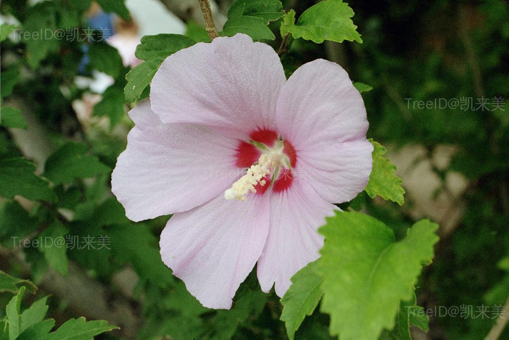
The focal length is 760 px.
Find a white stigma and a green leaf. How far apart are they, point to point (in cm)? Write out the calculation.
White stigma: at (259, 171), depth ≈ 28.6 cm
Green leaf: at (152, 60), depth ≈ 27.8 cm
Offset in the image plane ≈ 5.6 cm
Depth offset = 28.6 - 27.8 = 0.8 cm
Straight-line distance = sqrt(offset in the image plane^2 + depth offset^2) = sqrt(5.6^2 + 0.8^2) = 5.7 cm
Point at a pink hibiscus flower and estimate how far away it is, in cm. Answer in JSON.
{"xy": [236, 138], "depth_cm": 29.0}
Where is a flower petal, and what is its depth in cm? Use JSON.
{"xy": [326, 129], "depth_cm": 25.3}
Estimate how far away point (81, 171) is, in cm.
37.3
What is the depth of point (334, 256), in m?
0.229
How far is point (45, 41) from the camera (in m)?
0.390
